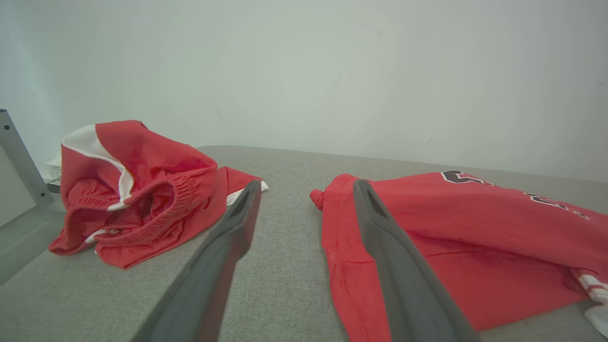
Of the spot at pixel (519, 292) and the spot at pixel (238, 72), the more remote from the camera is the spot at pixel (238, 72).
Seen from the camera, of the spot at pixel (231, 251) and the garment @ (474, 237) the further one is the garment @ (474, 237).
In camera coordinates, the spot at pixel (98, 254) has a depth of 0.235 meters.
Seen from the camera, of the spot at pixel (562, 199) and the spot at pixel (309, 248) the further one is the spot at pixel (562, 199).
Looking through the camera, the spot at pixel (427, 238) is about 0.256 meters away.
